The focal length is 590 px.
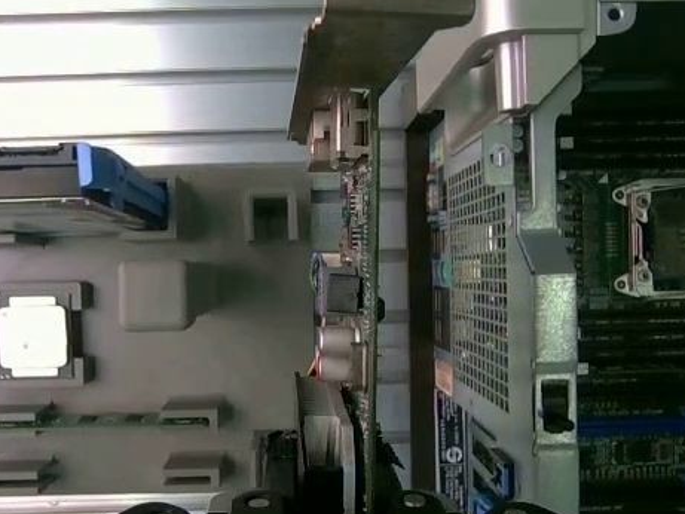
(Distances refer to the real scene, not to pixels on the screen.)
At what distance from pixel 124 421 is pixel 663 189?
0.364 meters

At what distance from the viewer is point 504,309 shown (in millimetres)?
249

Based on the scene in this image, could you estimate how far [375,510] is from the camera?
114mm

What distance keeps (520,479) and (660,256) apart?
214mm

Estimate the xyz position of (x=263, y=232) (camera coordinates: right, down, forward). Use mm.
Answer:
(-48, -15, 351)

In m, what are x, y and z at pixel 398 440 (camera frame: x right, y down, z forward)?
(0.037, 0.120, 0.382)

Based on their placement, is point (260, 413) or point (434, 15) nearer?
point (434, 15)

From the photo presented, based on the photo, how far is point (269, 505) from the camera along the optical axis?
0.104 metres

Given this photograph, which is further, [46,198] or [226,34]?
[226,34]

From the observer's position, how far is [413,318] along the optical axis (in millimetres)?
369

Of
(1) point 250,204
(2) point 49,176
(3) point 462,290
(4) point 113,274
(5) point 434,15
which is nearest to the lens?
(5) point 434,15

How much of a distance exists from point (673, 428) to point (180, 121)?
37.0 cm

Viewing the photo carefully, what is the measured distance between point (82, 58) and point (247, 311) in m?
0.197

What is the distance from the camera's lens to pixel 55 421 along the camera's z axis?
0.343 m

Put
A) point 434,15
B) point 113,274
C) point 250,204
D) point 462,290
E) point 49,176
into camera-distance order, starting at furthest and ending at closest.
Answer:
point 113,274, point 250,204, point 462,290, point 49,176, point 434,15

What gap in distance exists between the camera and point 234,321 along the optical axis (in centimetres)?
37.1

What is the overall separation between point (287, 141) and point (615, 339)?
0.242 metres

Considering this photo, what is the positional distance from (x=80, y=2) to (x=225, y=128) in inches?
4.97

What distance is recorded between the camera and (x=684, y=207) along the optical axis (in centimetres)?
37.9

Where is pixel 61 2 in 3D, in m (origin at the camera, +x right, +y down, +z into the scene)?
(-0.184, -0.167, 0.375)

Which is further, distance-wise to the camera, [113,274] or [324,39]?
[113,274]

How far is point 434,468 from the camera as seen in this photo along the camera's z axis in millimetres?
366

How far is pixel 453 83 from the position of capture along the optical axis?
0.282 meters
